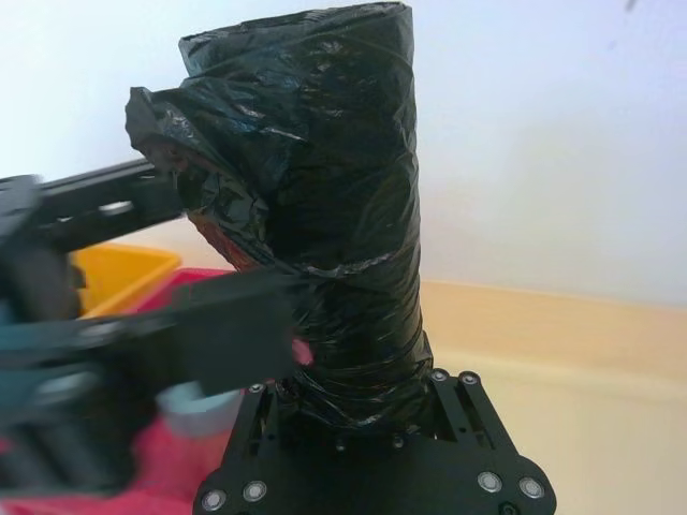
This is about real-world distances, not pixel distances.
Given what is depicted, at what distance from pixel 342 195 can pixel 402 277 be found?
29 millimetres

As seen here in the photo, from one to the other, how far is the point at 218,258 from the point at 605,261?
416mm

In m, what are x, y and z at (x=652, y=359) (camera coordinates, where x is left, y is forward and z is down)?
(-0.268, 0.365, 0.090)

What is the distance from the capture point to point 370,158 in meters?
0.088

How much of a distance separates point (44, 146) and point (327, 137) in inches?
23.56

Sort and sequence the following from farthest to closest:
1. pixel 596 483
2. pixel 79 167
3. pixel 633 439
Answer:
pixel 79 167
pixel 633 439
pixel 596 483

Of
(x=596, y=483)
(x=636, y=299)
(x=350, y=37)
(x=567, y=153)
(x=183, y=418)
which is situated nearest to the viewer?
(x=350, y=37)

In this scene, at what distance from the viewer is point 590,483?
29.5 cm

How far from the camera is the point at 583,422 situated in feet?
1.112

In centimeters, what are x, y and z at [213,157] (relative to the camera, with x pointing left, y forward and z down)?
(2.6, 8.3, -2.0)

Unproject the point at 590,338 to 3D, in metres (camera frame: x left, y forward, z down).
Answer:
(-0.218, 0.372, 0.072)

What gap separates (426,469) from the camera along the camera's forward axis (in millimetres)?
105

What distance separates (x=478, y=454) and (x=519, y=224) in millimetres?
331

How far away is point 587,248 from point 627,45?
0.558ft

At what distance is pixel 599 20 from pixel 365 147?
336 mm

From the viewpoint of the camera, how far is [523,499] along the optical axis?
0.096 meters

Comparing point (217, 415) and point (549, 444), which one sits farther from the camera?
point (549, 444)

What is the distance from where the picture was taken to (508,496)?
0.097m

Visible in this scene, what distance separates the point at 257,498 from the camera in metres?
0.100

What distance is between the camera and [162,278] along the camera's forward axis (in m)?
0.421

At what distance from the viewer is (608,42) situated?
0.321 metres

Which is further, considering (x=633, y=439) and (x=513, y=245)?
(x=513, y=245)
